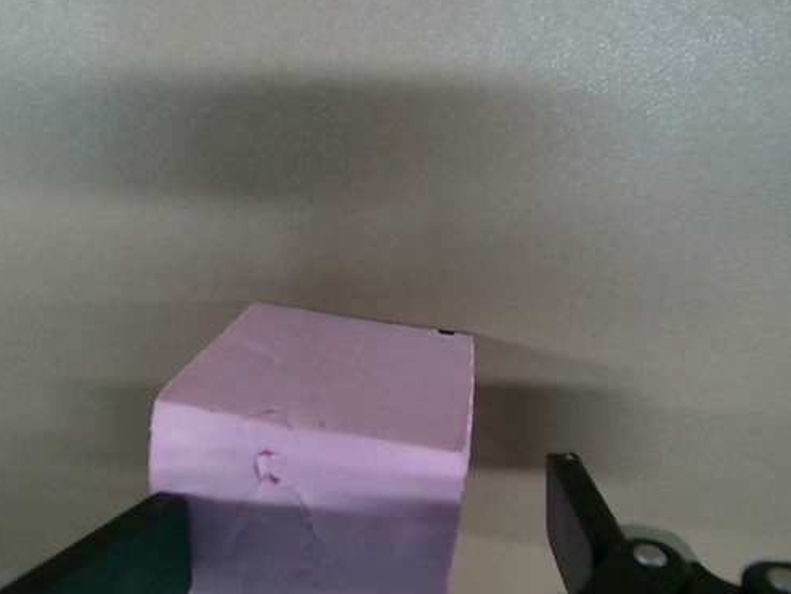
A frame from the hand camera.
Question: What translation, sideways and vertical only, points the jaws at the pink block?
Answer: left by 0.8 centimetres / up by 2.7 centimetres

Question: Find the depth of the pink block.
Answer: about 11.8 centimetres

